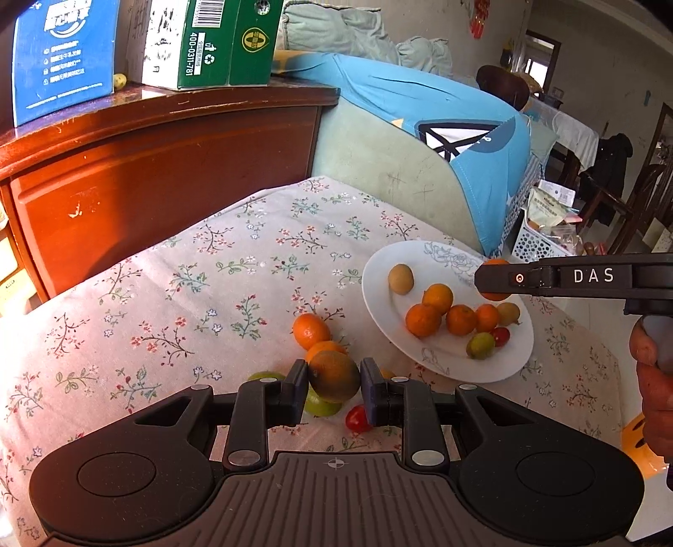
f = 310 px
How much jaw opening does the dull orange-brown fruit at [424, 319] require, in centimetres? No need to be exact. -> 3 centimetres
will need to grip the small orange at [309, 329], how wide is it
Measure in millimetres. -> 27 millimetres
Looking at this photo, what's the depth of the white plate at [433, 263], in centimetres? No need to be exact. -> 37 centimetres
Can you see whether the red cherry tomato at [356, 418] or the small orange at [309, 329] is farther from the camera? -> the small orange
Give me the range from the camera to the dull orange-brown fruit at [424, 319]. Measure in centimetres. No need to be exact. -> 27 centimetres
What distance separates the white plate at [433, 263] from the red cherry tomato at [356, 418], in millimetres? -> 232 millimetres
